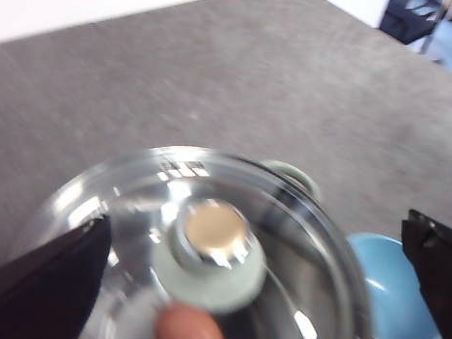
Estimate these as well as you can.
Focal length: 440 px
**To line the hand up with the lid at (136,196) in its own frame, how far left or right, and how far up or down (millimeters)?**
Go 100 mm left and 100 mm down.

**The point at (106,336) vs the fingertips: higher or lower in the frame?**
In the frame, the point at (106,336) appears lower than the fingertips.

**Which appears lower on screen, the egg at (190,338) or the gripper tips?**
In the image, the egg at (190,338) appears lower than the gripper tips.

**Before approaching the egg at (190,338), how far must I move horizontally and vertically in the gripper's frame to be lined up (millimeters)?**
Shift 49 mm left and 178 mm down.

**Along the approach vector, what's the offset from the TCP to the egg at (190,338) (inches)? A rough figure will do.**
Looks like 5 in.

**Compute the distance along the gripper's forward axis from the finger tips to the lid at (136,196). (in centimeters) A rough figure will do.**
Roughly 21 cm.

